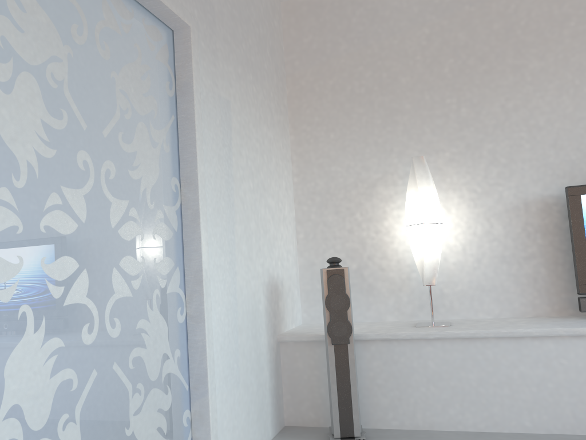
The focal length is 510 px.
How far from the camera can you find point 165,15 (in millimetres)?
2625

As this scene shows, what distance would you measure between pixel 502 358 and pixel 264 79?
2612 millimetres

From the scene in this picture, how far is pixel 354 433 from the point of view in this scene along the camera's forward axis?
126 inches

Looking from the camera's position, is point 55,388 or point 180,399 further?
point 180,399

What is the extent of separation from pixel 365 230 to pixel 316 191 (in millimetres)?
540

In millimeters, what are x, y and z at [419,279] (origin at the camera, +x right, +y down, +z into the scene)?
(1007, 475, 4033)

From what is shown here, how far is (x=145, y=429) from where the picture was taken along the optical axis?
2.23 meters

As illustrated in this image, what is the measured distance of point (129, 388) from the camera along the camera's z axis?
2.14m

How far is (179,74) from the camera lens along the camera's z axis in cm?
276

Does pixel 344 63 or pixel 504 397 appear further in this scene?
pixel 344 63

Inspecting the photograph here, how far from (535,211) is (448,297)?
2.99ft

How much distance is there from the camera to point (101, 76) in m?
2.16

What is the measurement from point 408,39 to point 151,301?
3067 mm

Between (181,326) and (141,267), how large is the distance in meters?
0.46

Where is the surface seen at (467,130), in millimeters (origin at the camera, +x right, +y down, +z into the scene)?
(1374, -702, 4002)

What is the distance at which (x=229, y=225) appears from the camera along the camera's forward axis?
10.0 feet

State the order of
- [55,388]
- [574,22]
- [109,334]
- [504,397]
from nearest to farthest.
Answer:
[55,388]
[109,334]
[504,397]
[574,22]

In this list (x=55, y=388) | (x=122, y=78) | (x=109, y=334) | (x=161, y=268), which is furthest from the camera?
(x=161, y=268)

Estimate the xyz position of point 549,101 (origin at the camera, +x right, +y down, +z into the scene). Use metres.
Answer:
(1.94, -0.89, 3.84)

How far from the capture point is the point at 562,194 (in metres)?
3.77

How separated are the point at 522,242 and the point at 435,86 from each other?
141cm

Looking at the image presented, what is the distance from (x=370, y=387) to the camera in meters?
3.50

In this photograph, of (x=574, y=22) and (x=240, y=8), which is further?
(x=574, y=22)
